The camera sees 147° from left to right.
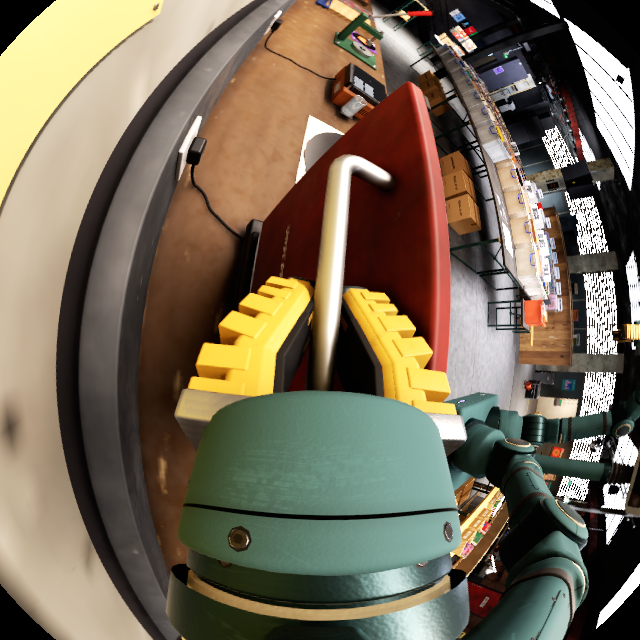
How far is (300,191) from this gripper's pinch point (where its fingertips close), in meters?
0.207

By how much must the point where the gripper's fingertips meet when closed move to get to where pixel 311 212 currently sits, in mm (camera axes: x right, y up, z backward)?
(-10, 104, -105)

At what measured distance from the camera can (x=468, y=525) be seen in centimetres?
161.4

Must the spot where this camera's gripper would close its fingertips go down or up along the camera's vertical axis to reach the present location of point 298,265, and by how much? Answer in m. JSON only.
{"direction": "up", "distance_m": 0.052}

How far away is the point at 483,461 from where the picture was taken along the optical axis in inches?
18.18

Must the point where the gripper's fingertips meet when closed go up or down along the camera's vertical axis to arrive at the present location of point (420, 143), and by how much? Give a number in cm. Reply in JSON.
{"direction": "up", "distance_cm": 10.2}

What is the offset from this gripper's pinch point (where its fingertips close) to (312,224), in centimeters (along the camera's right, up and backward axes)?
(-0.9, 8.8, -9.9)

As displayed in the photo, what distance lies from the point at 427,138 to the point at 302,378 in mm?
191

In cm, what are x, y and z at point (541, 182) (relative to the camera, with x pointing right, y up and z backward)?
(650.1, 403.6, -446.6)

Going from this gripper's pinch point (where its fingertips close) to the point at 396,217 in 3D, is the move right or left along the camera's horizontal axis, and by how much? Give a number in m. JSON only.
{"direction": "right", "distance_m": 0.040}

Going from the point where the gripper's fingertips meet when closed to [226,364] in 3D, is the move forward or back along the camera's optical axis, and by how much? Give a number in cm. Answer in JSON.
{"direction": "back", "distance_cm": 5.1}

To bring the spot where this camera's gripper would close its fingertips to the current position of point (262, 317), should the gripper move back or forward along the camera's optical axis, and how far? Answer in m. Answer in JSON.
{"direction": "back", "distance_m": 0.031}

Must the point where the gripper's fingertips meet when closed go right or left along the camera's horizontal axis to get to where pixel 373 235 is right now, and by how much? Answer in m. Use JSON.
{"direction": "right", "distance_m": 0.030}

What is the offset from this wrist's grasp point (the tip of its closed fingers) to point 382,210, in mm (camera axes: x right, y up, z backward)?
(35, 66, -17)

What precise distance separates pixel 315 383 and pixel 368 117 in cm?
20.7

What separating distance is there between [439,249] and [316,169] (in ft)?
0.621

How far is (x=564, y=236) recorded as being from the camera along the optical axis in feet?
14.991

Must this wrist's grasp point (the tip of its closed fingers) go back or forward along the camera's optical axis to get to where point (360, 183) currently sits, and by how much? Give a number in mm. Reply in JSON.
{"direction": "forward", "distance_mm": 40}

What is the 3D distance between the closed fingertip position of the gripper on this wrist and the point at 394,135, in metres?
0.132

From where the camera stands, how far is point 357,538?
2.5 centimetres
